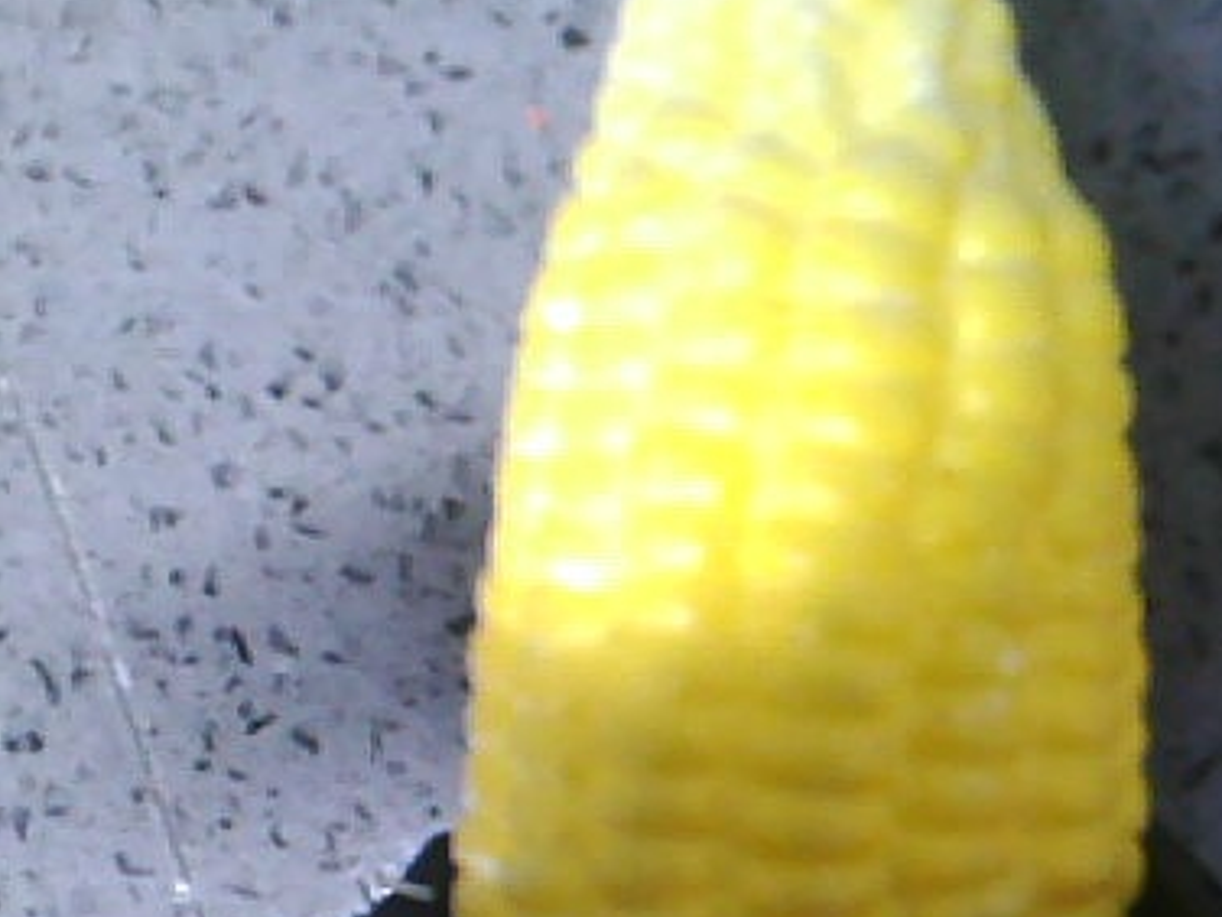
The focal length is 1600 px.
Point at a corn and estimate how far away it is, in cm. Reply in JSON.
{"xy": [801, 830], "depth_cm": 8.4}
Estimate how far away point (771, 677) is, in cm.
8.4
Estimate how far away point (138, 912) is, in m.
0.143
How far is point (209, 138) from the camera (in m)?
0.132
